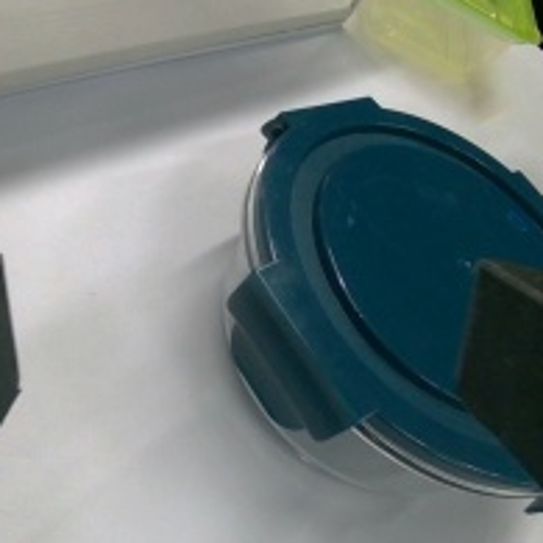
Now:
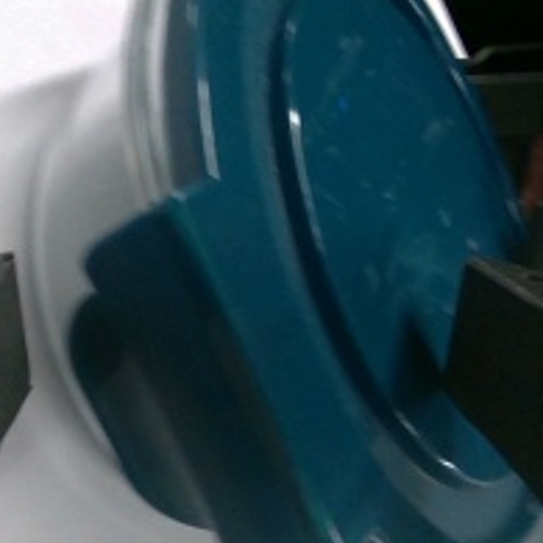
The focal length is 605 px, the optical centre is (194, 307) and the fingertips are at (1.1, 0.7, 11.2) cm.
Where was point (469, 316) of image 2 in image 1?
[482, 319]
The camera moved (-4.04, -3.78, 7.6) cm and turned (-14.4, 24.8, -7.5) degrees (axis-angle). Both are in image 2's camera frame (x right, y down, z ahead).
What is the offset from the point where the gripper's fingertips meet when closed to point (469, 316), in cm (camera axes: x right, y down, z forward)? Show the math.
Match in image 1: (482, 319)
Lens distortion: small
Without the rotation = (482, 319) rotated by (14.4, -24.8, 7.5) degrees = (209, 187)
Parallax in x = 209 - 469 = -260 px
Pixels from centre = 209 - 194 = 15 px
Depth = (focal length * move right - pixels from centre * move ahead) / parallax = (605 * (-4.04) - 15 * 7.6) / (-260) = (-2444.2 - 114) / (-260) = -2558.2 / (-260) = 9.8 cm
Right of the camera = (x - centre x) * depth / focal length = (469 - 194) * 9.8 / 605 = 4.5 cm
Down from the camera = (y - centre y) * depth / focal length = (316 - 307) * 9.8 / 605 = 0.1 cm
Offset = (right, down, depth) - fingertips = (4.5, 0.1, 9.8) - (1.1, 0.7, 11.2) = (3.4, -0.6, -1.4) cm
Would the fingertips close on that exact spot? maybe
